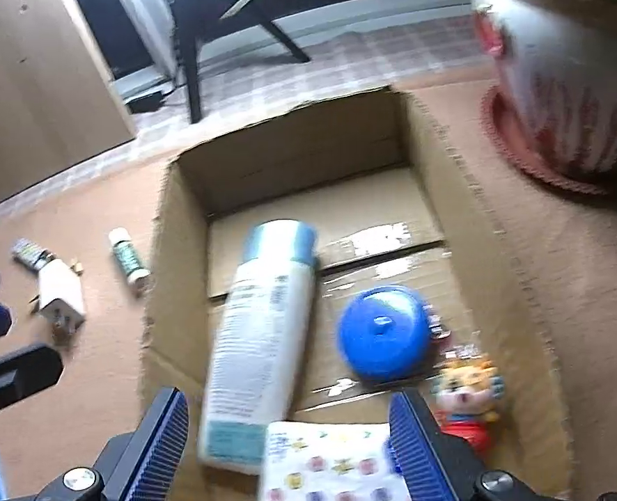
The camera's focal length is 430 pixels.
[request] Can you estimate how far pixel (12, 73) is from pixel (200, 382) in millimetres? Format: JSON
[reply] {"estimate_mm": 432}
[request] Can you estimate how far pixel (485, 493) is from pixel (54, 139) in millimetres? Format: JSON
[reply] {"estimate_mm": 545}
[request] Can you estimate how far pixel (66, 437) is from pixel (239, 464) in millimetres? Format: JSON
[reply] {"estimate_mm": 149}
